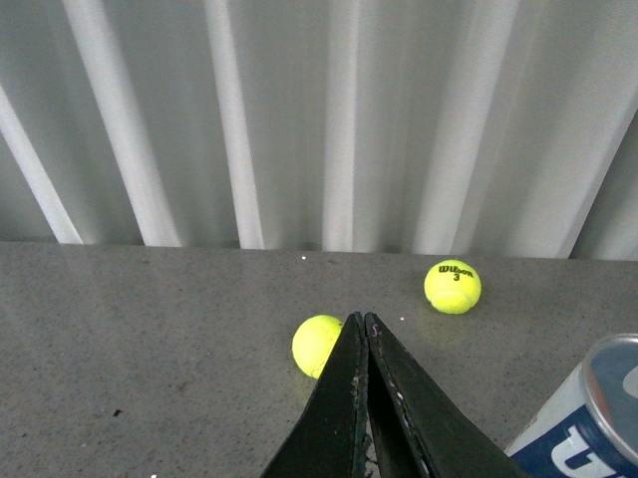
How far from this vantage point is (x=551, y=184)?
54.1 cm

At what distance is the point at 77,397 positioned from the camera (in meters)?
0.403

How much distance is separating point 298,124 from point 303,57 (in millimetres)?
83

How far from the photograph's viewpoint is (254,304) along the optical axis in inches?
20.70

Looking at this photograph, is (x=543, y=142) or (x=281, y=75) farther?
(x=543, y=142)

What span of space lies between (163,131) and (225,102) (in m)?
0.100

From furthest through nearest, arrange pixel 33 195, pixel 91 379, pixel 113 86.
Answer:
pixel 33 195 > pixel 113 86 > pixel 91 379

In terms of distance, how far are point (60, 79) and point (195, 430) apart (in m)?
0.458

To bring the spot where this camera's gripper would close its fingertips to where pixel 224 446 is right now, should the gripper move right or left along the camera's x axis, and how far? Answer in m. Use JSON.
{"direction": "left", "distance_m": 0.095}

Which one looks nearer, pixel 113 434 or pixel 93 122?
pixel 113 434

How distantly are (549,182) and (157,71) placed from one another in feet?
1.743

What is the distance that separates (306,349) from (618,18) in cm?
48.3

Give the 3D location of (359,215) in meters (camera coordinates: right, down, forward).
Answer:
(0.059, -0.042, 0.576)

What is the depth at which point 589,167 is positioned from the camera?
51.2 cm

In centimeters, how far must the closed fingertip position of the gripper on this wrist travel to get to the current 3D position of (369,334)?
1.3

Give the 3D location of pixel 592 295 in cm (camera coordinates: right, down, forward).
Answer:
(39.2, 7.2, 56.4)

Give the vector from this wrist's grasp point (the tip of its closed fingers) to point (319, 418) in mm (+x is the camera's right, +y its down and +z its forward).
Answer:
(-9, 7, -36)

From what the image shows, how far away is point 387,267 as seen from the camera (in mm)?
605

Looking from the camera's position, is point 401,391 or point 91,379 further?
point 91,379

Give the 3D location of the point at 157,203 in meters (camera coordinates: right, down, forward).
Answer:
(-0.236, -0.060, 0.578)

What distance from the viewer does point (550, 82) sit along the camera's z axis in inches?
18.75

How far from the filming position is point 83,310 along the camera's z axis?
507mm

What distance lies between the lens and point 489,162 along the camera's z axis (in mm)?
528

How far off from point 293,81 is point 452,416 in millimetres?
478

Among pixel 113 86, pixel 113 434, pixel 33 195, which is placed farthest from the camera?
pixel 33 195

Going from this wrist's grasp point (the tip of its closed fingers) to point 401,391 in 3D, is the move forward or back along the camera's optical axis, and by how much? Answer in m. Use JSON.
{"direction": "back", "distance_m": 0.030}

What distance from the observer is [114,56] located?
0.454 m
